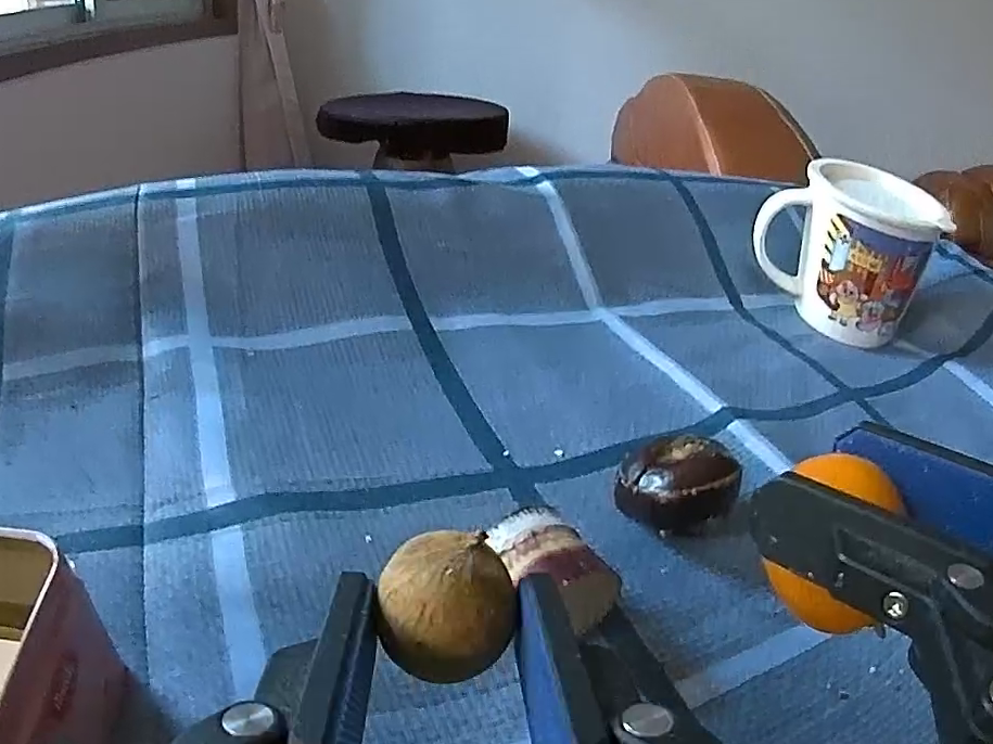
Q: If fog creeps into the image from the bottom edge, which of the white printed mug or the small brown fruit at (446,594) is swallowed first?
1: the white printed mug 2: the small brown fruit
A: 2
Q: In this photo, which edge of the white printed mug faces toward the small brown fruit at (446,594): right or left?
1: left 2: right
A: 1
Q: Which border of the image, right or left, is nearer to the white printed mug?
1: left 2: right
A: 2
Q: Judging sizes from this photo as if everything were the same distance away, would you underestimate or overestimate the size of the white printed mug relative to the small brown fruit at (446,594)?
1: overestimate 2: underestimate
A: 2
